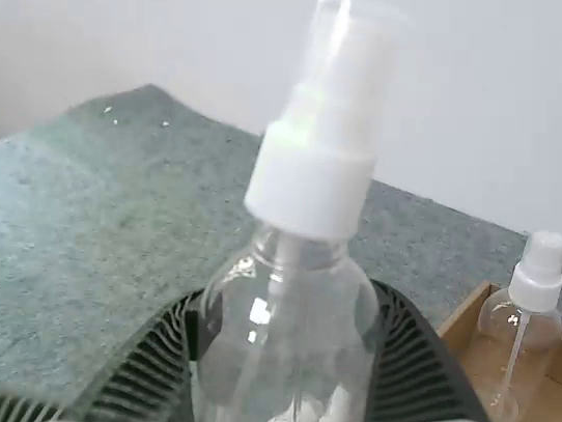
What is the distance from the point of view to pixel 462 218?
0.570 m

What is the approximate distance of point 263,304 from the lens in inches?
4.30

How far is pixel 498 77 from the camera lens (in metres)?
0.507

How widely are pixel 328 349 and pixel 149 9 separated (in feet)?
2.438

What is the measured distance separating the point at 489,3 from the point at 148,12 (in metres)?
0.506

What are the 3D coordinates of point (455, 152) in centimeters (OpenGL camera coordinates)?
(22.0, 7.3, -57.7)

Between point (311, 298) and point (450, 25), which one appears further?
point (450, 25)

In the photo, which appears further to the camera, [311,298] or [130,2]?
[130,2]

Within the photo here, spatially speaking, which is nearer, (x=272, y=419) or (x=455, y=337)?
(x=272, y=419)

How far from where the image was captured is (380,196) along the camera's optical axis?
61.3 cm

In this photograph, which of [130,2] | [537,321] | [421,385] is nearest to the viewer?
[421,385]

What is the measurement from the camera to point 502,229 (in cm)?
55.4

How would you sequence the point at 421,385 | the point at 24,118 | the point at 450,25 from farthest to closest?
the point at 24,118 > the point at 450,25 > the point at 421,385

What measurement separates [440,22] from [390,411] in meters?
0.519

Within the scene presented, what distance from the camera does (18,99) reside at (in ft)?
3.594

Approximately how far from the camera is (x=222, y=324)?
0.112 m

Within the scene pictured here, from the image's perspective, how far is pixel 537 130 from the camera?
51.1cm

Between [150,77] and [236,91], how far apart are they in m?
0.188

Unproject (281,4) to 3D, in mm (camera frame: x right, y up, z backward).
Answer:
(1, 266, -599)

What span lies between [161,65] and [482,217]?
55.8cm

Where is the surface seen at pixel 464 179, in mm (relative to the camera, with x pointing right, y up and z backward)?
(236, 40, -590)

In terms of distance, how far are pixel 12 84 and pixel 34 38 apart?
0.188m

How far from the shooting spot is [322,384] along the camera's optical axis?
4.43 inches
